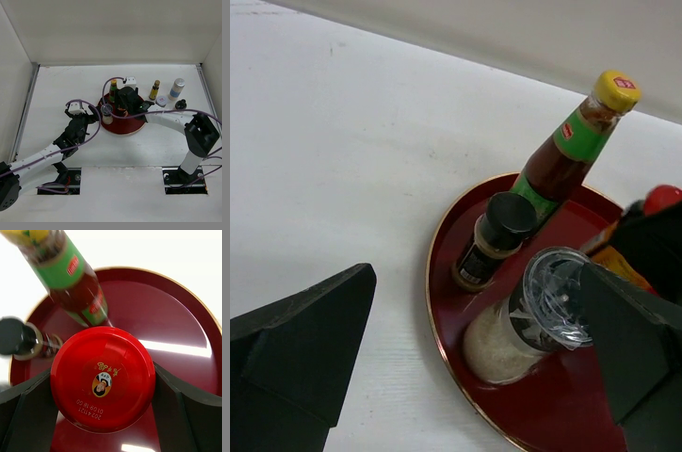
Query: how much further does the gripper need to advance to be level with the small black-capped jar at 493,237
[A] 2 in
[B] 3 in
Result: B
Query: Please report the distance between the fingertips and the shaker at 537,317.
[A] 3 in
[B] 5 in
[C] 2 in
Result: A
